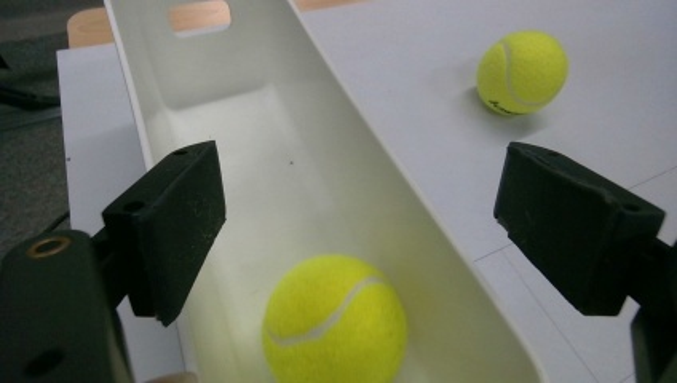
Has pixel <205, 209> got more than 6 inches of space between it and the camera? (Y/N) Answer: N
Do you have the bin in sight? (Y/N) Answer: Y
